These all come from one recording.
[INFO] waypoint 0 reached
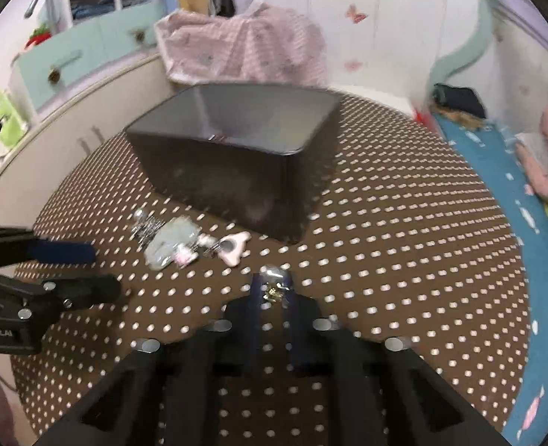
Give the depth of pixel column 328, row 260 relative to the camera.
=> The depth is 5.6 inches.
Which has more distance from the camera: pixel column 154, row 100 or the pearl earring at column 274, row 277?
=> Pixel column 154, row 100 is further away.
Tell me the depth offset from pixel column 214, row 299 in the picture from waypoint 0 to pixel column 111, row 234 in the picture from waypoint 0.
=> Around 1.5 inches deeper.
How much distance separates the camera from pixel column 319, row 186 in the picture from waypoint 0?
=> Its depth is about 6.0 inches.
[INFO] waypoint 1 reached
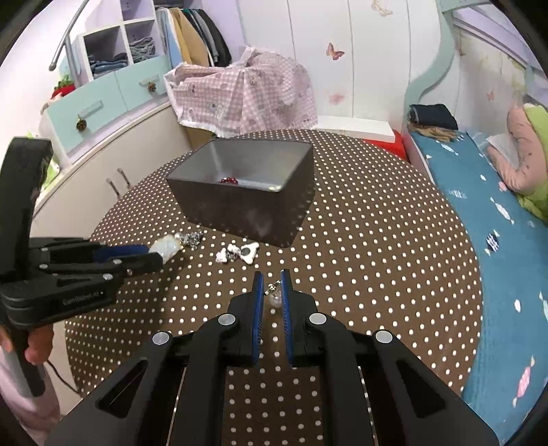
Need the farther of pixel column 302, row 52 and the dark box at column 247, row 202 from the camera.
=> pixel column 302, row 52
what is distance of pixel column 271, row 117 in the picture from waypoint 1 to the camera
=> Looks like 35.7 inches.
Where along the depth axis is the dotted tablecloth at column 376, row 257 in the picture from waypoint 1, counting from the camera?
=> 7.2 inches, roughly.
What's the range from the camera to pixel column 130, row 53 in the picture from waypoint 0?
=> Its depth is about 26.3 inches.
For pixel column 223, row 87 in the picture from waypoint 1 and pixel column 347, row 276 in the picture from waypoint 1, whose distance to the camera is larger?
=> Pixel column 223, row 87 in the picture from waypoint 1 is more distant.
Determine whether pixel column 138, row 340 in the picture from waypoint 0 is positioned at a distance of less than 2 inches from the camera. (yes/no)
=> no
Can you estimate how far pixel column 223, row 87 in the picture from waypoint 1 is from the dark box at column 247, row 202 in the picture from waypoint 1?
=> Just about 32.7 inches.
